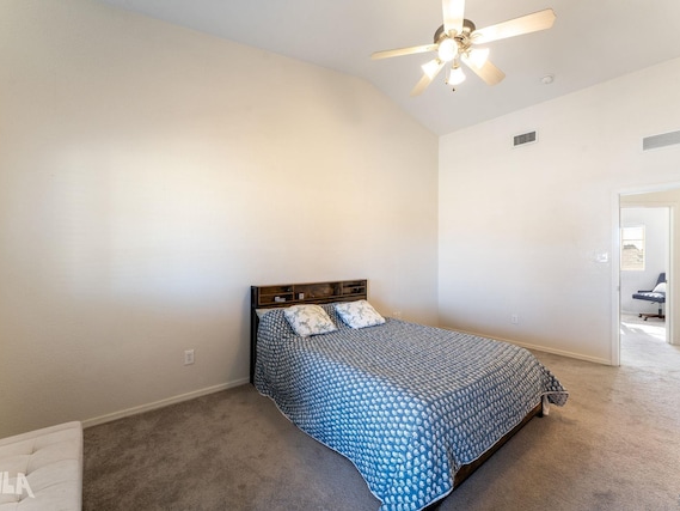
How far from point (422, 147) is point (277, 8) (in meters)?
2.83

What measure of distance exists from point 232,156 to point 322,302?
70.4 inches

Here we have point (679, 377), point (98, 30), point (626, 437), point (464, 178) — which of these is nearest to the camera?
point (626, 437)

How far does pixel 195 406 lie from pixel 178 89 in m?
2.74

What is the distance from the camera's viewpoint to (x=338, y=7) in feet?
8.64

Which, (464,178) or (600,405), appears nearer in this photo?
(600,405)

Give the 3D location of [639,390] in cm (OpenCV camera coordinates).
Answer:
(279, 125, 272)

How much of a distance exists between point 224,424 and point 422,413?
164cm

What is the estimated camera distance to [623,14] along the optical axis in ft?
8.14

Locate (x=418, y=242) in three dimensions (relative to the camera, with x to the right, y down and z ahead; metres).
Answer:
(1.23, -0.21, 4.67)

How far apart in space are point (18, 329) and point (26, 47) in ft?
6.31

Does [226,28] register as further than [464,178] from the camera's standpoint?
No

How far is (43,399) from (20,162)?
164 cm

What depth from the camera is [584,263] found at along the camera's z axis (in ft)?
11.6

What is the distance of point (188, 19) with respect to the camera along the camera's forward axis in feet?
8.81

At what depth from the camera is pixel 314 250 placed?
356 centimetres

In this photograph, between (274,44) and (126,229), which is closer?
(126,229)

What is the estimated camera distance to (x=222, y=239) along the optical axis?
295 centimetres

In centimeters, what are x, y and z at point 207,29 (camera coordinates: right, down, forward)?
(-119, -204, 281)

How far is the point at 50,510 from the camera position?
3.47 feet

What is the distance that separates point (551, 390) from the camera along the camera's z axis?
90.6 inches

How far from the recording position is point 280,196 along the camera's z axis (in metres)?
3.30

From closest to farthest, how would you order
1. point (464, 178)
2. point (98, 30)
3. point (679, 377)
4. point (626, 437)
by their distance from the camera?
point (626, 437)
point (98, 30)
point (679, 377)
point (464, 178)
